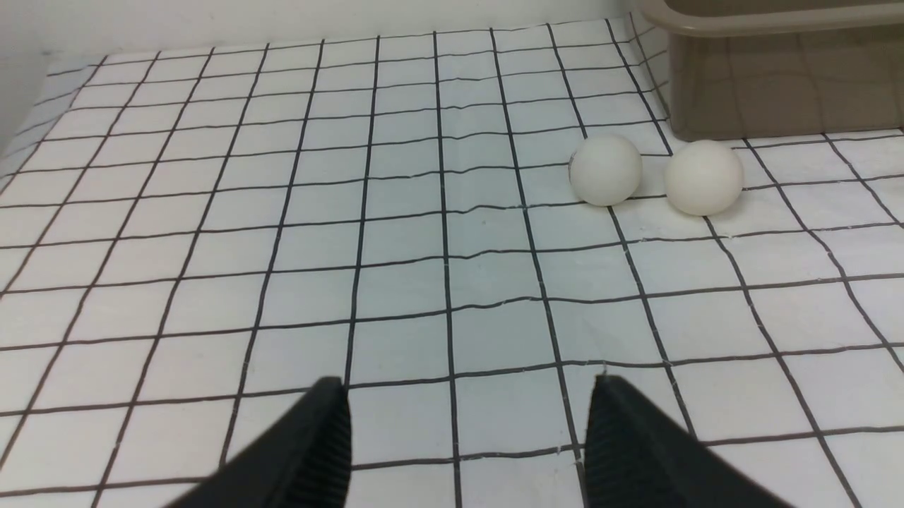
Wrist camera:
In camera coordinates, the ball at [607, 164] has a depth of 34.1 cm.
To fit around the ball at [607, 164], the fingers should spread 3.9 cm.
